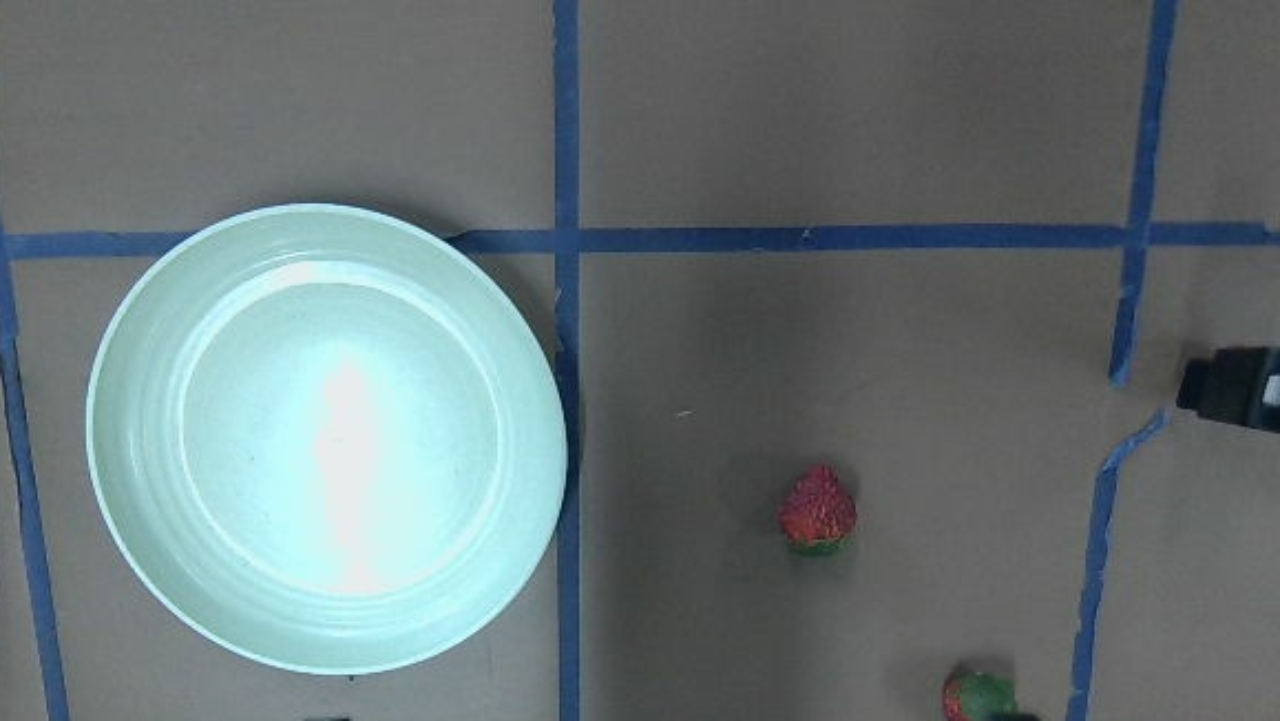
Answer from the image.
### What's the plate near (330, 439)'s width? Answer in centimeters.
That'd be about 19.7 centimeters.

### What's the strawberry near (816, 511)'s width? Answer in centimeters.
That'd be about 3.2 centimeters.

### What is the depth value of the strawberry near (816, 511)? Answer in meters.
0.434 meters from the camera.

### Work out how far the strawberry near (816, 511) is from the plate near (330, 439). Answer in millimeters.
roughly 209 millimeters

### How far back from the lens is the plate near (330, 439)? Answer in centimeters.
I'd say 44.5 centimeters.

